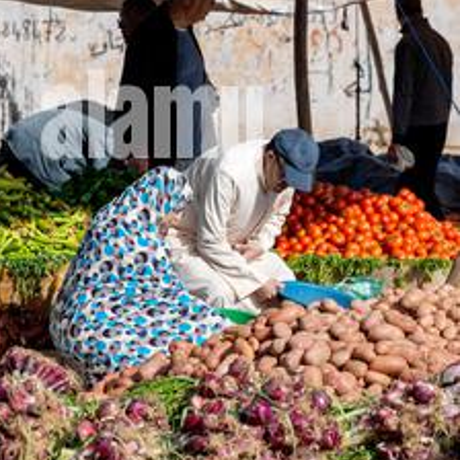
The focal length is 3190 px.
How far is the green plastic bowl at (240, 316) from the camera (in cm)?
1203.2
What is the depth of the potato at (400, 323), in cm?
1101.7
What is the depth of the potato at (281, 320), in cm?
1115.8
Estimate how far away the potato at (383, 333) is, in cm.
1076.5
